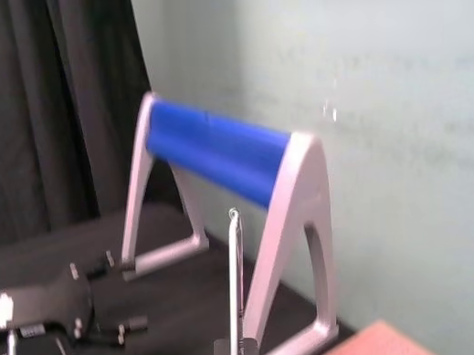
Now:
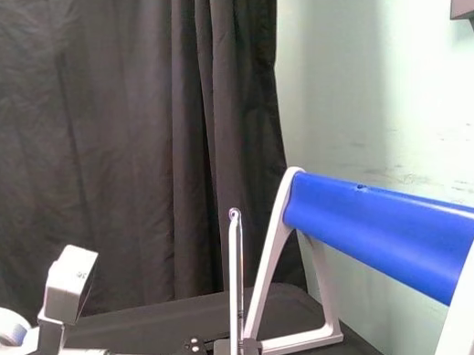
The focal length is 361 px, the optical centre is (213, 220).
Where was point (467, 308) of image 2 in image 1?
[277, 211]
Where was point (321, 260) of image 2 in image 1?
[185, 180]
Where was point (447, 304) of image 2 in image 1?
[267, 211]
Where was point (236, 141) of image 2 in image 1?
[93, 62]
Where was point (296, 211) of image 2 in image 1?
[156, 139]
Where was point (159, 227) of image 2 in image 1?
[20, 159]
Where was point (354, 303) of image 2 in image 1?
[222, 212]
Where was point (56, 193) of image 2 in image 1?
out of view
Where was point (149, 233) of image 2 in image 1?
[9, 166]
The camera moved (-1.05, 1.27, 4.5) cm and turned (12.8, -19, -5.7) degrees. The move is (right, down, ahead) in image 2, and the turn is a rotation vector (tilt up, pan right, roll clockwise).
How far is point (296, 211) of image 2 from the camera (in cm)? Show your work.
Match in image 1: (156, 139)
Lens distortion: small
Corrected for the turn = (156, 139) rotated by (-12.8, 19, 5.7) degrees = (281, 222)
Disparity in x = 281 - 296 = -15 px
Pixels from centre = 281 - 213 = 68 px
Depth = (focal length × move right - pixels from centre × move ahead) / disparity = (361 × (-1.05) - 68 × 4.5) / (-15) = (-379.05 - 306) / (-15) = -685.05 / (-15) = 45.7 cm
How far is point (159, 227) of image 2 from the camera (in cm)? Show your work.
Match in image 1: (20, 159)
Lens distortion: small
Corrected for the turn = (20, 159) rotated by (-12.8, 19, 5.7) degrees = (159, 232)
Disparity in y = 232 - 227 = 5 px, too small to triangulate
Depth by eye ≈ 110.9 cm
